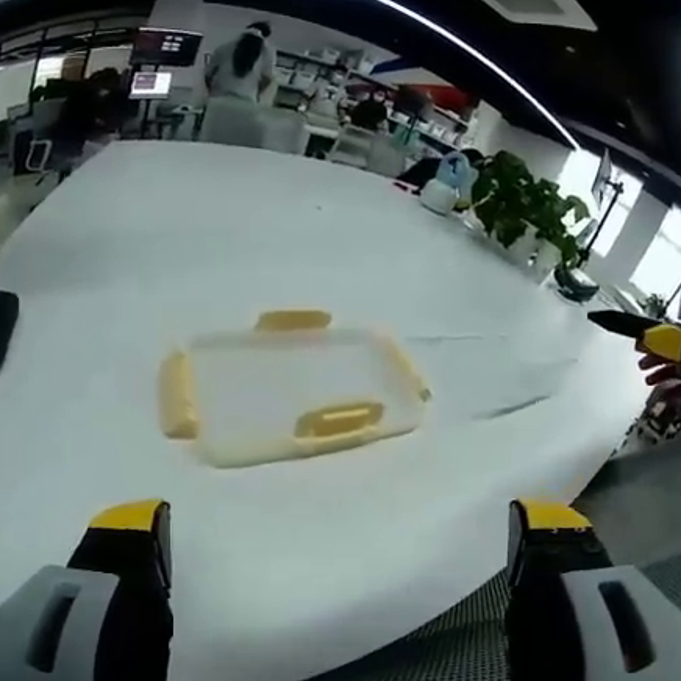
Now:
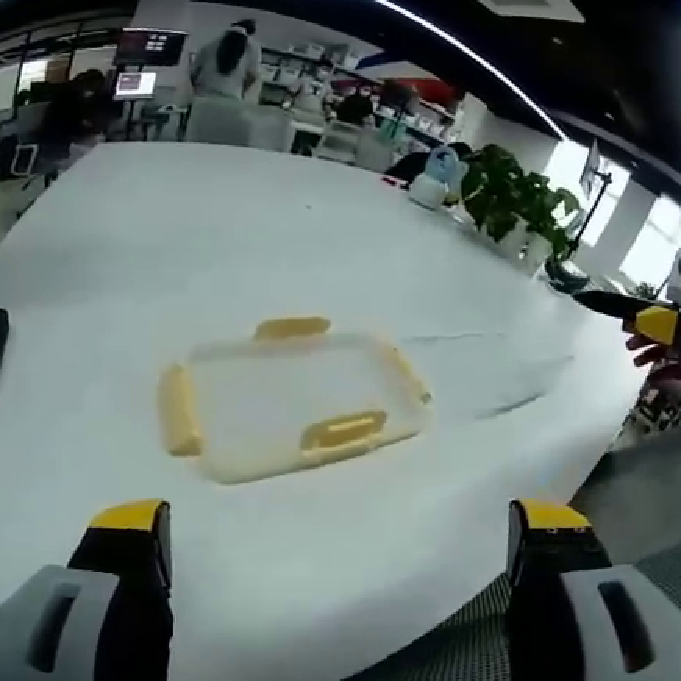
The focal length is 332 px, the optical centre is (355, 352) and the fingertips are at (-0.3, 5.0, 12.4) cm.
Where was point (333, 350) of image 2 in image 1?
[334, 344]
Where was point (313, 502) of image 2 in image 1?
[305, 490]
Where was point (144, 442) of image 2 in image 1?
[142, 426]
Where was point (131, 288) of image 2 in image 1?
[138, 278]
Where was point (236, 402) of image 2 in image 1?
[234, 390]
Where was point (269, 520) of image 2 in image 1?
[260, 507]
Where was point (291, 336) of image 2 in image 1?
[293, 329]
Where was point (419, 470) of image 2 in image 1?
[415, 465]
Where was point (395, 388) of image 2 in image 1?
[395, 383]
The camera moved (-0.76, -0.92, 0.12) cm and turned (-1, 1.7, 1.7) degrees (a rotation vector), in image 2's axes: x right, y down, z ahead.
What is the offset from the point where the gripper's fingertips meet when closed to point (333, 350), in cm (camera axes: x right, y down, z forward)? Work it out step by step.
In image 1: (334, 344)
Lens distortion: small
Corrected for the turn = (334, 344) rotated by (1, -1.7, -1.7) degrees = (324, 339)
Disparity in y = 339 − 350 = -11 px
Pixels from centre = 339 − 352 = -13 px
Depth = (focal length × move down − pixels from centre × move ahead) / disparity = (332 × (-0.92) − (-13) × 0.12) / (-11) = (-305.44 − (-1.56)) / (-11) = -303.88 / (-11) = 27.6 cm
Right of the camera = (x − centre x) × depth / focal length = (333 − 355) × 27.6 / 332 = -1.8 cm
Down from the camera = (y − centre y) × depth / focal length = (350 − 352) × 27.6 / 332 = -0.2 cm
From the fingertips = (right, down, depth) − fingertips = (-1.8, -0.2, 27.6) − (-0.3, 5.0, 12.4) = (-1.5, -5.2, 15.2) cm
Between the fingers? no
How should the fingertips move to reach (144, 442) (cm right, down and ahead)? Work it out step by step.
In image 1: (142, 426)
Lens distortion: too large to triangulate
Depth by eye ≈ 16.3 cm
Right of the camera ≈ -12.5 cm
Down from the camera ≈ 5.4 cm
From the fingertips = (right, down, depth) − fingertips = (-12.5, 5.4, 16.3) − (-0.3, 5.0, 12.4) = (-12.2, 0.4, 3.9) cm
Between the fingers? no
